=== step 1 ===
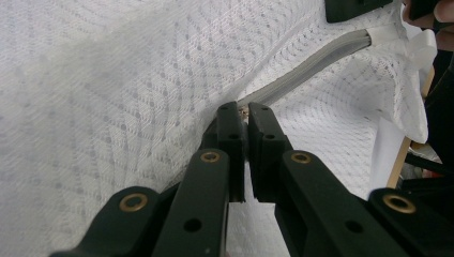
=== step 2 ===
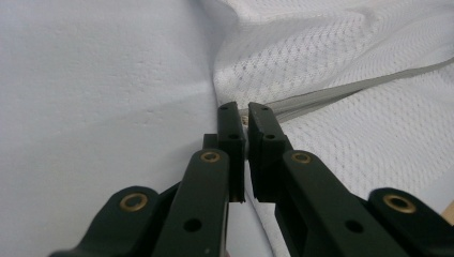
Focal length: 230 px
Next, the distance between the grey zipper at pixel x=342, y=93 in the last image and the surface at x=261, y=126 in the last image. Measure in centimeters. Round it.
About 13 cm
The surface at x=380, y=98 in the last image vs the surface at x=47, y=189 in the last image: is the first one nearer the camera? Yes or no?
No
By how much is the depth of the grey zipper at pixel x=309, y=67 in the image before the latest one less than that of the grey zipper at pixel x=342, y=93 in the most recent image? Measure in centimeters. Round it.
3 cm
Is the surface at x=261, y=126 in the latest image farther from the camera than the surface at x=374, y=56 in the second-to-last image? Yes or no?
No
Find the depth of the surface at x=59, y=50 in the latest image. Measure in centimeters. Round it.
About 11 cm
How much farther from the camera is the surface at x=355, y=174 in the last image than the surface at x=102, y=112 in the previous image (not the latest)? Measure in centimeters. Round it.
7 cm
